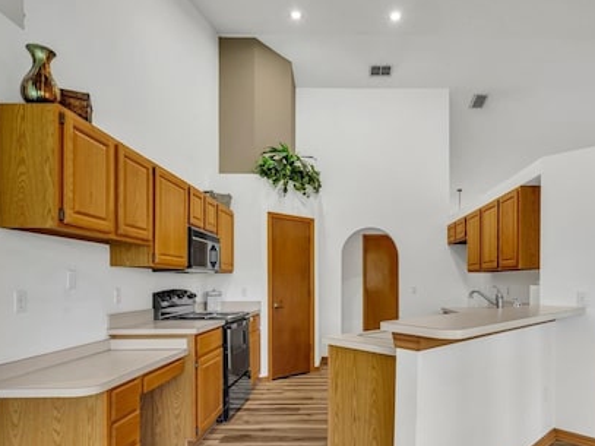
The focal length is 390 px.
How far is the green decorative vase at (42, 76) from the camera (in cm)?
193.5
